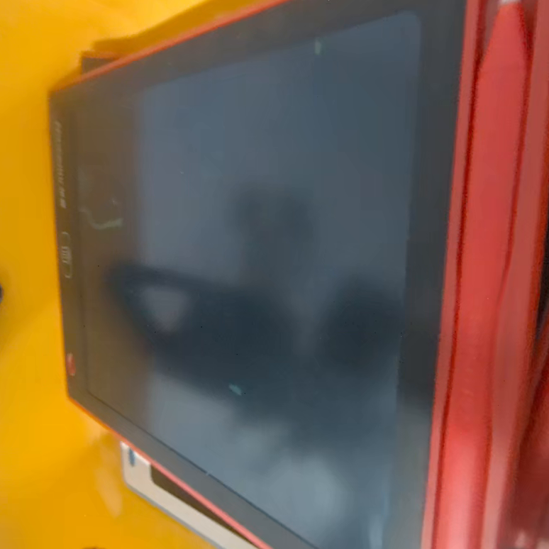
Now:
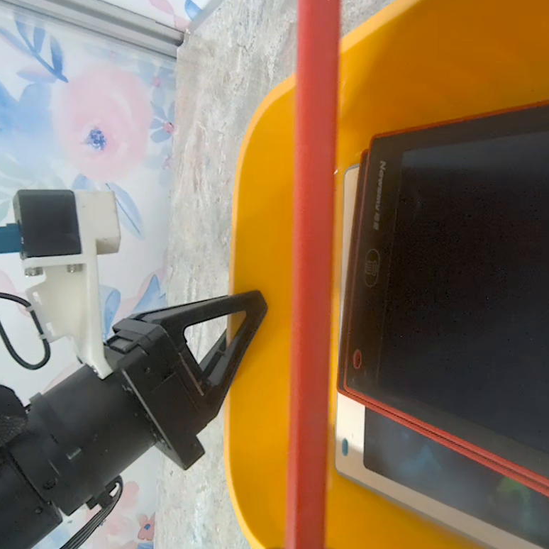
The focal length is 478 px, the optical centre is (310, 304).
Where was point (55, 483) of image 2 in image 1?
moved
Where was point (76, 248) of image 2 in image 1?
moved
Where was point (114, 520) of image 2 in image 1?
out of view
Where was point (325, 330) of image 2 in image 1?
moved
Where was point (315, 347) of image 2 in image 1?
moved
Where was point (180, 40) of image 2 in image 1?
out of view
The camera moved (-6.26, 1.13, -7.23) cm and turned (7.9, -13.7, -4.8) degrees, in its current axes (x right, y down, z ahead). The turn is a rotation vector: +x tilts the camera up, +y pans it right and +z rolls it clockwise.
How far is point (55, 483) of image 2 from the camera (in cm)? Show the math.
Match in image 1: it moved, so can't triangulate
Estimated depth ≈ 23.3 cm
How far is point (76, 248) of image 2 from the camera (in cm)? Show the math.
Match in image 1: it moved, so can't triangulate
Estimated depth ≈ 24.7 cm
